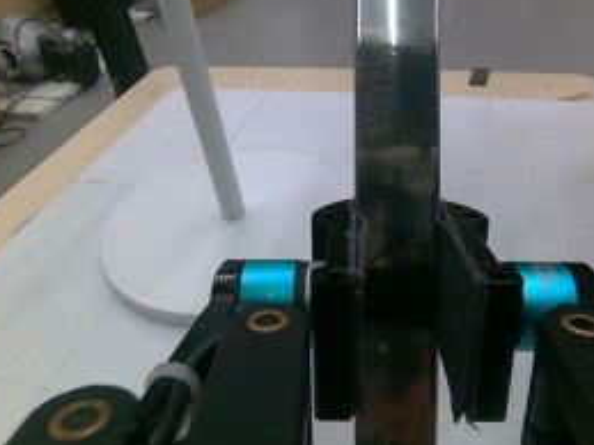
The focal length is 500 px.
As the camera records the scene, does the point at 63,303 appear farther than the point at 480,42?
No

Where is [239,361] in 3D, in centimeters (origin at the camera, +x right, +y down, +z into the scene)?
(-0.7, 1.8, 6.5)

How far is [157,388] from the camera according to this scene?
6.6 centimetres

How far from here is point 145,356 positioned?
329 millimetres

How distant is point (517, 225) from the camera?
1.210ft

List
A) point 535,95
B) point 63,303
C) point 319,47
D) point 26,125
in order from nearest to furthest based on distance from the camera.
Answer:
point 63,303 → point 535,95 → point 26,125 → point 319,47

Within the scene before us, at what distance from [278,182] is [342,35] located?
2309mm

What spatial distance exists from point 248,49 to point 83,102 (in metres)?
0.810

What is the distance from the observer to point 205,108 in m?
0.345

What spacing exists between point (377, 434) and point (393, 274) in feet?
0.098

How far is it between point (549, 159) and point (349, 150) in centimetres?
18.4

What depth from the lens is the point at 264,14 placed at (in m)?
2.916

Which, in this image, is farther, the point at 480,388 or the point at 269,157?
the point at 269,157

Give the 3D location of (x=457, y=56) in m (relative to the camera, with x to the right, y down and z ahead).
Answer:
(0.713, -0.738, 2.142)

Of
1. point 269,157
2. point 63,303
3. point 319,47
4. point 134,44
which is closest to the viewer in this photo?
point 63,303

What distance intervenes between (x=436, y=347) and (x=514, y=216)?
0.327 m

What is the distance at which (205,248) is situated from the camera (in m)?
0.382

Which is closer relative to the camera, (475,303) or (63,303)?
(475,303)

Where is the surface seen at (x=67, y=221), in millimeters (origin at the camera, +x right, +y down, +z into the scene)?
(-198, -1, 454)

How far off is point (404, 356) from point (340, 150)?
0.409 metres

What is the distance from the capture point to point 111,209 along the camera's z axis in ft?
1.505

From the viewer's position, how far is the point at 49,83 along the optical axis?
2.373 m

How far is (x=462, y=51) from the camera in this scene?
2165 millimetres
